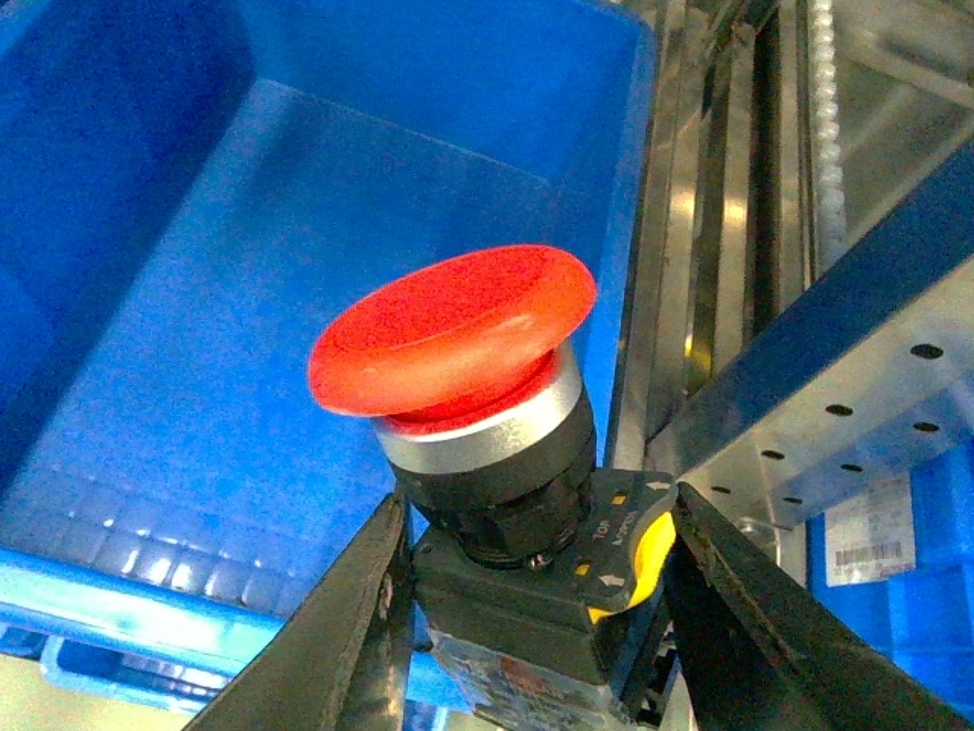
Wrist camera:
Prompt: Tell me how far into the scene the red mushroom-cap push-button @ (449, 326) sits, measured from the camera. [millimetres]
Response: 68 mm

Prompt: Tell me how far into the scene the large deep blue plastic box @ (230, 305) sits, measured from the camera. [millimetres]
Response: 432 mm

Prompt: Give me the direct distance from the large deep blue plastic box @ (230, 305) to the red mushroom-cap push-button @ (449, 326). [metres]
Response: 0.408 m

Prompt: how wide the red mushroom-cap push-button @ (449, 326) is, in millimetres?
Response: 33 mm

